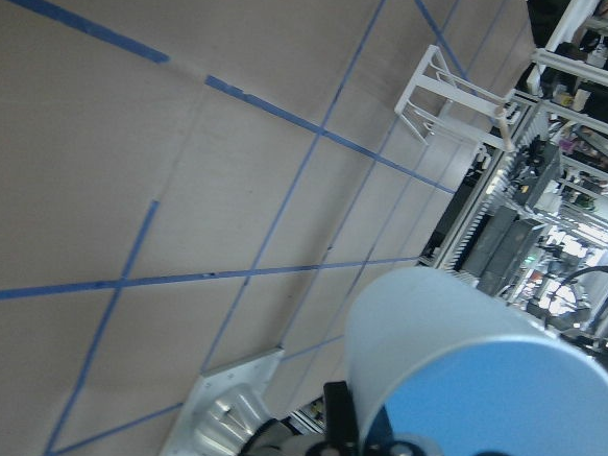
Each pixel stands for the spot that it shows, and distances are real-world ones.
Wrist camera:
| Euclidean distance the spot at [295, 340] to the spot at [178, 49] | 73.6 cm. |
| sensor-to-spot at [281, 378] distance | 108.8 cm. |
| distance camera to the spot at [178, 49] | 44.4 cm. |
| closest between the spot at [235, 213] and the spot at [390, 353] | The spot at [390, 353]. |
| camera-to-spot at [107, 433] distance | 64.9 cm. |
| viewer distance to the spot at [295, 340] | 105.0 cm. |
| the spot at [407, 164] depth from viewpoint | 106.6 cm. |
